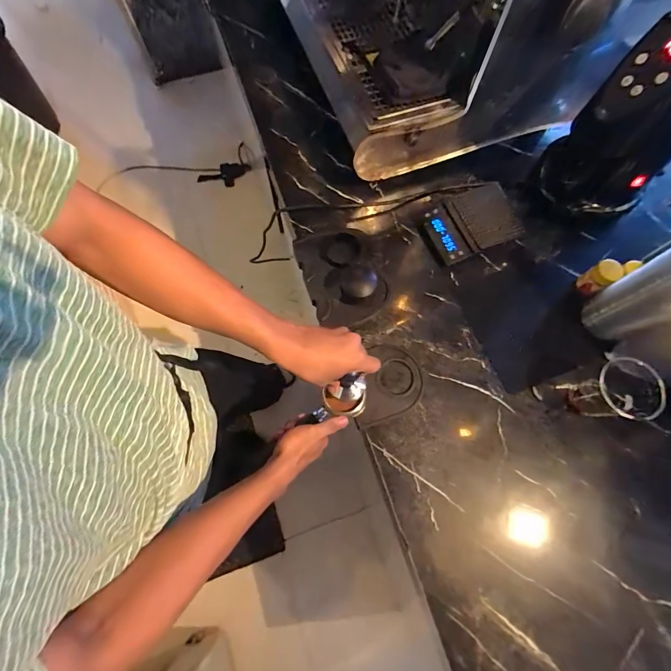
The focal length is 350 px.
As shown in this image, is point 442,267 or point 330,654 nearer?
point 442,267

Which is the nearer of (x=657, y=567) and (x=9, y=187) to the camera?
(x=9, y=187)

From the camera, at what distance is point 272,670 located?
1372 mm

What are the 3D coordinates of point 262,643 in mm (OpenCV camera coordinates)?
(-290, 1216, 1399)

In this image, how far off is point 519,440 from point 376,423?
24.3cm

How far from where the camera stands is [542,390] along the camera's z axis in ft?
2.029

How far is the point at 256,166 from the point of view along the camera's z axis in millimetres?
1910

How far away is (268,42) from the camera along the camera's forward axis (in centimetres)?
88.9

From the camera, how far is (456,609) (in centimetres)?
51.5

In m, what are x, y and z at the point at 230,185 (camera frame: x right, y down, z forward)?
(-0.566, -0.809, 1.906)

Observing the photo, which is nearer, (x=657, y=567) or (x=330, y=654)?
(x=657, y=567)

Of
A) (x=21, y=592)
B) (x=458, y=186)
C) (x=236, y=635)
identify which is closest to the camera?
(x=21, y=592)

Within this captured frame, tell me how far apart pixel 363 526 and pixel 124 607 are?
1.186m

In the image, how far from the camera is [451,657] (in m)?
0.497

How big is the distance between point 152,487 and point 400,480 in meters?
0.372

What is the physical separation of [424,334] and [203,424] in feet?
1.322

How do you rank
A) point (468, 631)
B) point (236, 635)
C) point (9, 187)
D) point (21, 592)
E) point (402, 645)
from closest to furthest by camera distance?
1. point (21, 592)
2. point (9, 187)
3. point (468, 631)
4. point (402, 645)
5. point (236, 635)

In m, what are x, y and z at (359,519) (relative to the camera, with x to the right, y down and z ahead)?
(0.093, 0.719, 1.383)

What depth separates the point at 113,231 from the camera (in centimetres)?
34.3

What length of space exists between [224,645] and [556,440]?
4.169 ft

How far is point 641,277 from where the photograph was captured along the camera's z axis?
22.36 inches

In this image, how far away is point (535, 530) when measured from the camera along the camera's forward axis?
54.8 centimetres

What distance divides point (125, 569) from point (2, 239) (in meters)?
0.323
